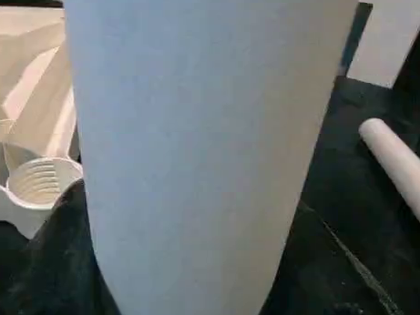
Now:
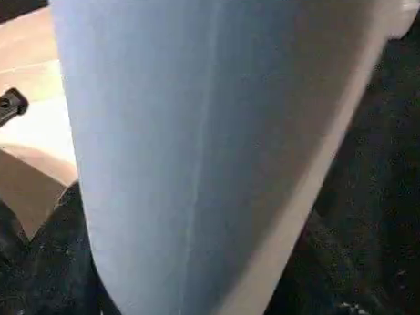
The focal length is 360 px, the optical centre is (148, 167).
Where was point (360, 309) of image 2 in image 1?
on the gripper
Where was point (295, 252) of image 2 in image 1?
on the gripper
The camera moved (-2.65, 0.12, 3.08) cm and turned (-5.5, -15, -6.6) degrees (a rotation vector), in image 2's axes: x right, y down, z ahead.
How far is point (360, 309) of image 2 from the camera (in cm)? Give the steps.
In image 1: it moves with the camera, so can't triangulate
Estimated depth ≈ 5.8 cm
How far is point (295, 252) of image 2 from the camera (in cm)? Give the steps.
In image 1: it moves with the camera, so can't triangulate
Estimated depth ≈ 7.1 cm
